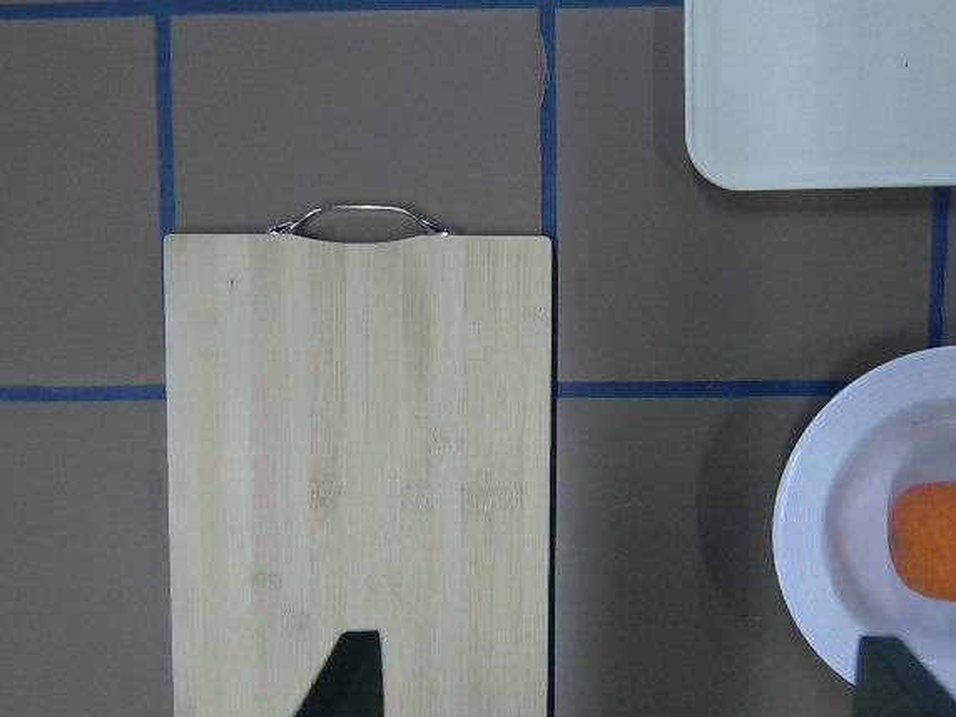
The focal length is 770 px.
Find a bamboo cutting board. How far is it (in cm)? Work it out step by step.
Pixel: (358, 388)
Endpoints: (169, 495), (548, 498)
Size in the image = sqrt((548 - 169)^2 + (498 - 495)^2) = 379 px
Actual size: about 24.3 cm
Distance from the camera = focal length * actual size / size in the image = 770 * 24.3 / 379 = 49.4 cm
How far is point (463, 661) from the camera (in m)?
0.495
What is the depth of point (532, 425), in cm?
48.4
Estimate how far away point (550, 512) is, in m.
0.493
